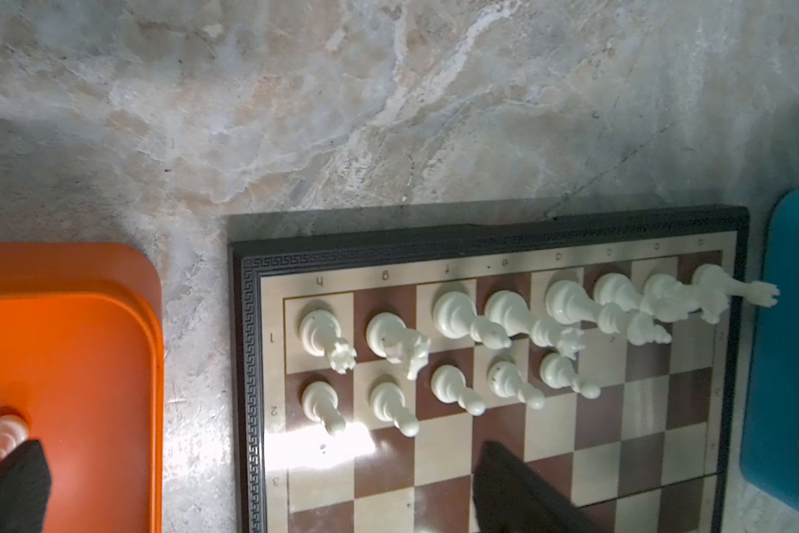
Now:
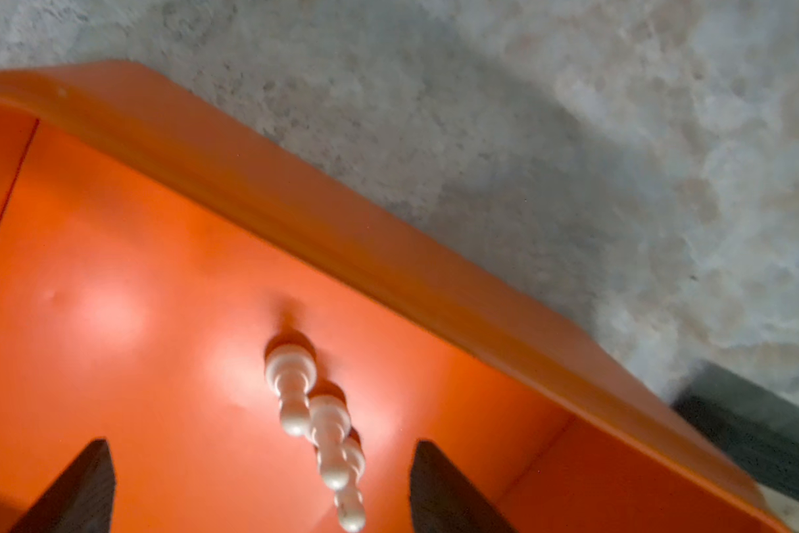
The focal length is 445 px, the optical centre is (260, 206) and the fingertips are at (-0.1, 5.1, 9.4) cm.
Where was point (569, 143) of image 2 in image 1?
[13, 135]
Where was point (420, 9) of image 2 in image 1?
out of view
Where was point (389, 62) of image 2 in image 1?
out of view
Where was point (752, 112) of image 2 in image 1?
[114, 59]
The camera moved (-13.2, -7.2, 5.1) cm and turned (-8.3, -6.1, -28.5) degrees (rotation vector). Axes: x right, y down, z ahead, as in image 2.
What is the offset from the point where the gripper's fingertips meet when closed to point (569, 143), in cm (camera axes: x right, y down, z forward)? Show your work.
Match in image 1: (13, 135)
Lens distortion: small
Without the rotation = (13, 135) rotated by (8.3, 6.1, 28.5) degrees = (138, -26)
Parallax in x = 138 - 569 = -431 px
Pixels from centre = 138 - 260 = -122 px
Depth = (focal length * move right - pixels from centre * move ahead) / parallax = (445 * (-13.2) - (-122) * 5.1) / (-431) = (-5874 - (-622.2)) / (-431) = -5251.8 / (-431) = 12.2 cm
Right of the camera = (x - centre x) * depth / focal length = (569 - 260) * 12.2 / 445 = 8.5 cm
Down from the camera = (y - centre y) * depth / focal length = (143 - 206) * 12.2 / 445 = -1.7 cm
Offset = (right, down, depth) - fingertips = (8.5, -1.7, 12.2) - (-0.1, 5.1, 9.4) = (8.6, -6.8, 2.8) cm
Between the fingers? no
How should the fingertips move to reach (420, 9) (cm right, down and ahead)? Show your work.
Match in image 1: out of view, so can't triangulate
Depth by eye: about 11.0 cm
Right of the camera: about 4.0 cm
Down from the camera: about -4.6 cm
Offset = (right, down, depth) - fingertips = (4.0, -4.6, 11.0) - (-0.1, 5.1, 9.4) = (4.1, -9.7, 1.6) cm
Between the fingers? no
